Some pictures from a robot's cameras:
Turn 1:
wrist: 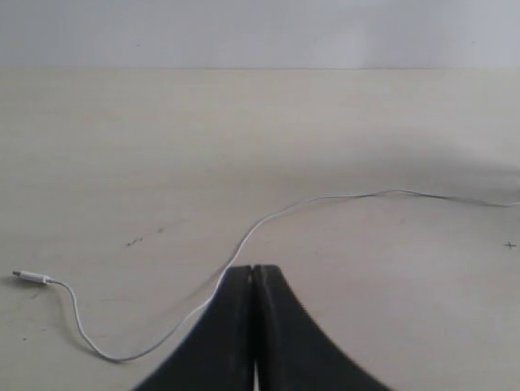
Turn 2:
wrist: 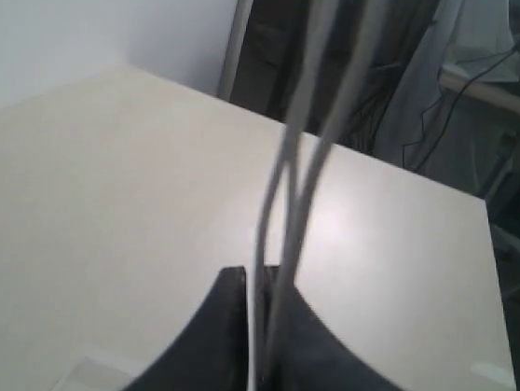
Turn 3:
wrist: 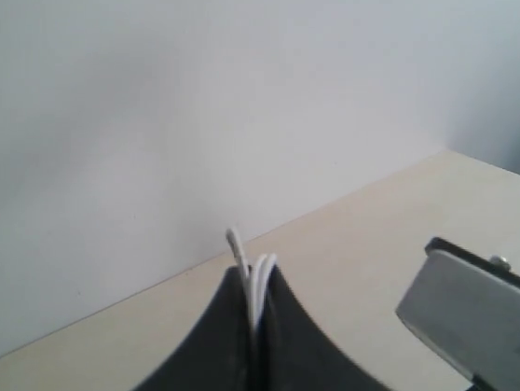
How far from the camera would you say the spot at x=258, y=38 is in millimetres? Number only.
591
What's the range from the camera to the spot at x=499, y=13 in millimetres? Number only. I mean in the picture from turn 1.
688
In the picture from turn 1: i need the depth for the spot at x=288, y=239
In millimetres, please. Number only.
393
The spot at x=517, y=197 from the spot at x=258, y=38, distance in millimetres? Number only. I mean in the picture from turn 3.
580
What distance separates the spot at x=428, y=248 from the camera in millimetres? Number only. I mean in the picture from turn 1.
398
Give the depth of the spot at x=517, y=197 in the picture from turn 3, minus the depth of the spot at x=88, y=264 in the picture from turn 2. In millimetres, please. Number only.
414
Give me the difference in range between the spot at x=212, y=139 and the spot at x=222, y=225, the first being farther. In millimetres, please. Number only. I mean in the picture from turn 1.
111
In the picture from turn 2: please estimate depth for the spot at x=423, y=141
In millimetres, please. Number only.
1898
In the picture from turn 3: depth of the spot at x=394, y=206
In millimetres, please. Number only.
845
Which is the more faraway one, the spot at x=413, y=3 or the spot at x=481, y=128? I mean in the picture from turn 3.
spot at x=481, y=128
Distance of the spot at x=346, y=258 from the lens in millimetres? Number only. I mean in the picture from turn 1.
380
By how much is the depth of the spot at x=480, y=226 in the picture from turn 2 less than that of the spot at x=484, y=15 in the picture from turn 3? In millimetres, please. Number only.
152
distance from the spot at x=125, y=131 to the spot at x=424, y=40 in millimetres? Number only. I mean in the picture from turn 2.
2311
